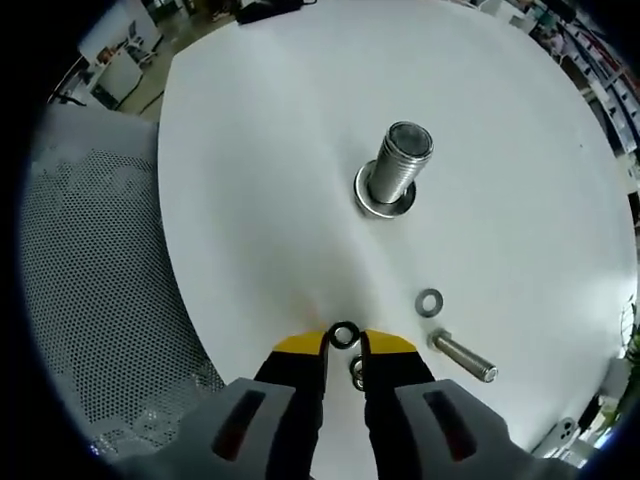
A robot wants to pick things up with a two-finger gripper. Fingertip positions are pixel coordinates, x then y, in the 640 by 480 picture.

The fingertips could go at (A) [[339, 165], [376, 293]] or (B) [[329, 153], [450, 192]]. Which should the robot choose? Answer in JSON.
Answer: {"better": "B", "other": "slips"}

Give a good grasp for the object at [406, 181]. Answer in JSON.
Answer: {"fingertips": [[371, 124], [413, 233]]}

